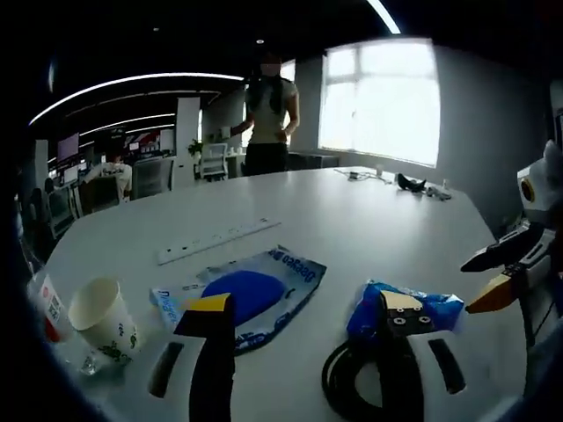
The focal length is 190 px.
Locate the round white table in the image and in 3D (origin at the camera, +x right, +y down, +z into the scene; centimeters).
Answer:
(370, 220), at (18.9, 0.8, 47.4)

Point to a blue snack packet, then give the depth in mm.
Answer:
[446, 312], 140 mm

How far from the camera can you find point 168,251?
0.284 meters

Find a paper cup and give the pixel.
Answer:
(103, 316)

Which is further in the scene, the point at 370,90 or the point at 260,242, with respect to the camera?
the point at 370,90

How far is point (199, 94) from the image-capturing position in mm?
3931

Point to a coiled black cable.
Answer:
(345, 380)

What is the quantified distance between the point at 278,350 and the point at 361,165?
7.989 feet

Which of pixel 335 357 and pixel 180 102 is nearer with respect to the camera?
pixel 335 357

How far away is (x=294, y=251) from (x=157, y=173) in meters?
1.468

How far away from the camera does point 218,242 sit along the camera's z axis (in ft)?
1.099

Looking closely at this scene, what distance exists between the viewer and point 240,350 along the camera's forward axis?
140 mm

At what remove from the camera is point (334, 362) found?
5.31 inches

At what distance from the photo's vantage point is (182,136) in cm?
409.0

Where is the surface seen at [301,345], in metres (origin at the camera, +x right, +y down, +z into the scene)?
(0.001, 0.129, 0.155)

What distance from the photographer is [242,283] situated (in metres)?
0.220

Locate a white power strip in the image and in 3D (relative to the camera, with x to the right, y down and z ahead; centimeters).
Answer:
(220, 240), at (-15.7, 4.6, 34.3)

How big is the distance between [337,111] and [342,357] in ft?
9.348

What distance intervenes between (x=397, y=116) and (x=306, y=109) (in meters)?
1.494

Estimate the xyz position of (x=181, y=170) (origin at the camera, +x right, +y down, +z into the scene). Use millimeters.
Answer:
(-1799, -716, 2366)

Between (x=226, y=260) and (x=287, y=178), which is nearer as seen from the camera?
(x=226, y=260)

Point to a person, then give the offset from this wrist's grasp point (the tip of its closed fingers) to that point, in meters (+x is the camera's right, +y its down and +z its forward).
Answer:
[269,105], offset (-0.220, -0.869, 1.064)

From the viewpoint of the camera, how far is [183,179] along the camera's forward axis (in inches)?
94.93
